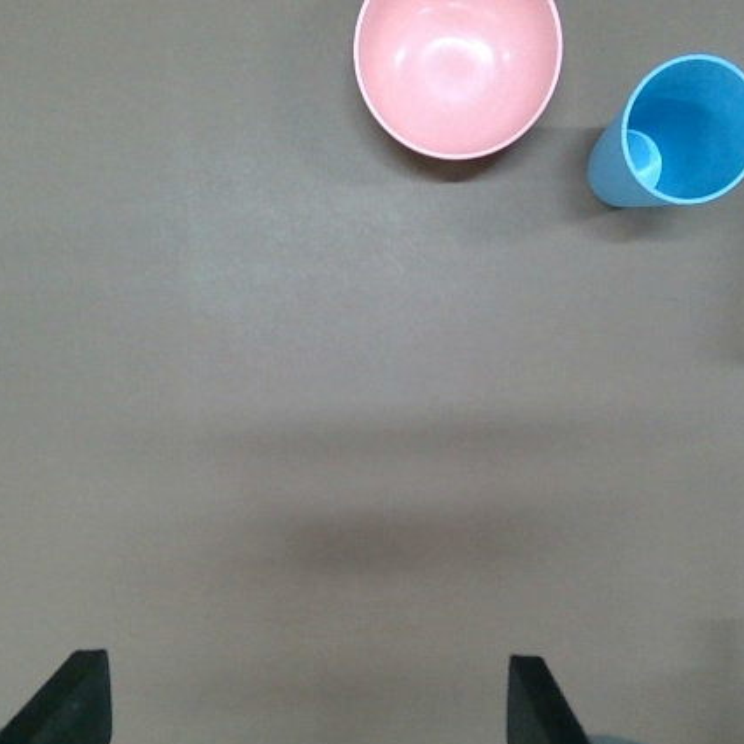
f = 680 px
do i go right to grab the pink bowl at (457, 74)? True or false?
True.
